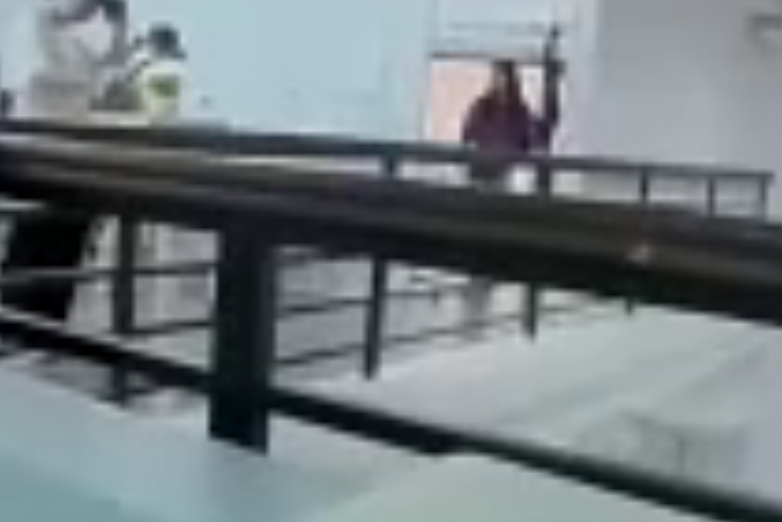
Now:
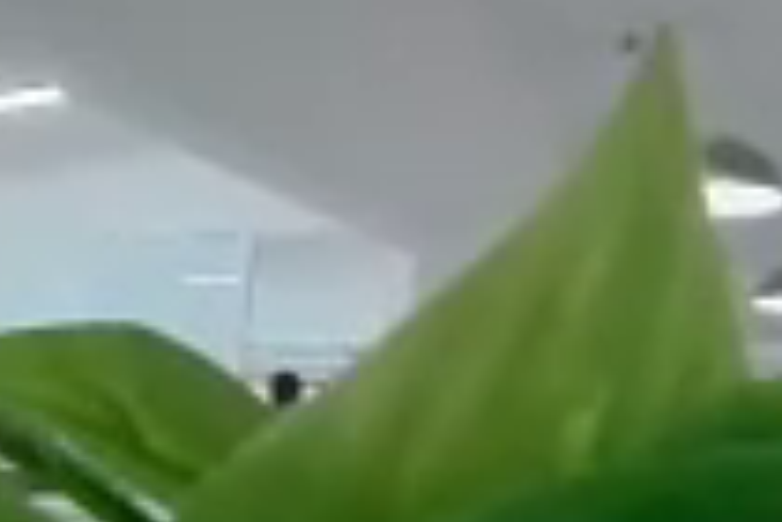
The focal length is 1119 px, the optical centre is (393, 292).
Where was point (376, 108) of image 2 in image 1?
out of view
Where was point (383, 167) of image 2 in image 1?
out of view
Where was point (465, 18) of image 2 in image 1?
out of view
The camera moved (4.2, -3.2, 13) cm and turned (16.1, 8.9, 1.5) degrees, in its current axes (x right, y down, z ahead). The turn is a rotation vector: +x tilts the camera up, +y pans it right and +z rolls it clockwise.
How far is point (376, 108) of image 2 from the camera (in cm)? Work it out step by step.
Match in image 1: out of view, so can't triangulate
Depth ≈ 493.7 cm
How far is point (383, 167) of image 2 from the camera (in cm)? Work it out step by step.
Match in image 1: out of view, so can't triangulate
Depth ≈ 505.9 cm
